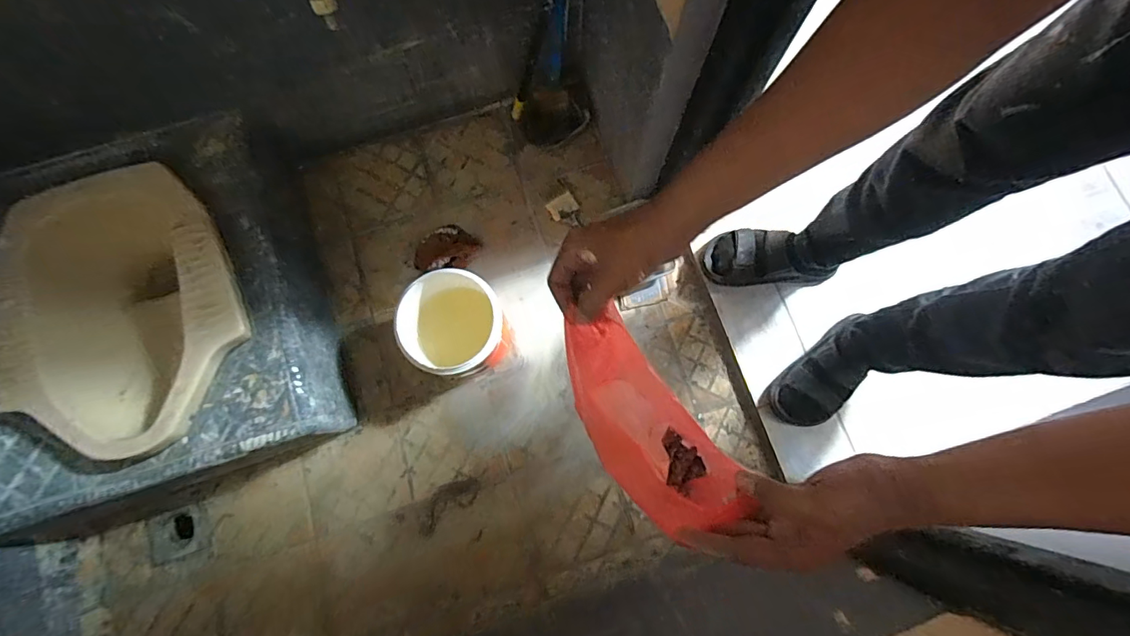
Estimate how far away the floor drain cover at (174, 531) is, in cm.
94.7
